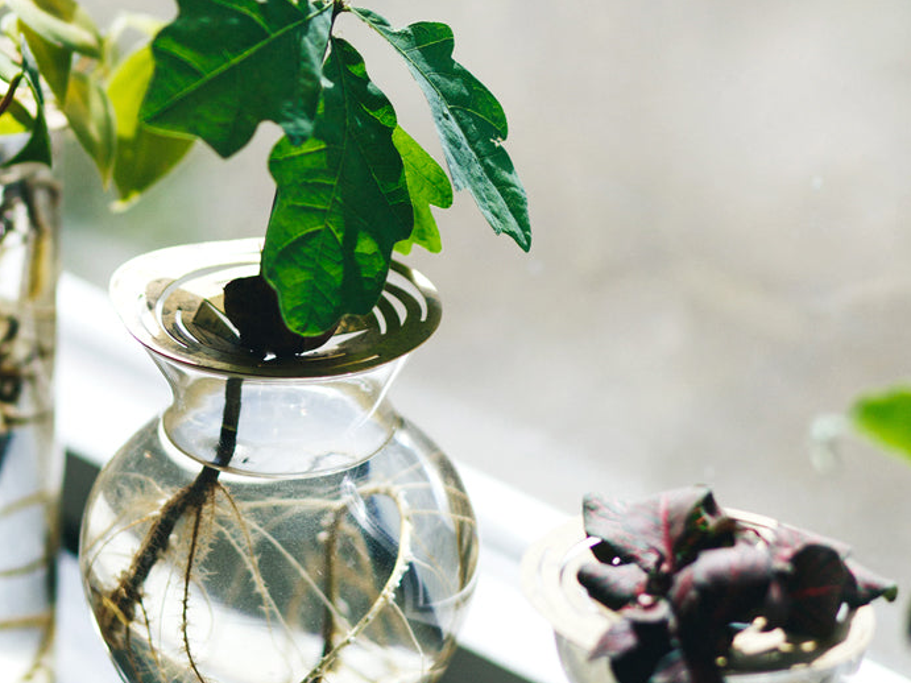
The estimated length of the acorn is 24 mm.
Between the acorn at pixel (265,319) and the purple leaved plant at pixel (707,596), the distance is 123 mm.
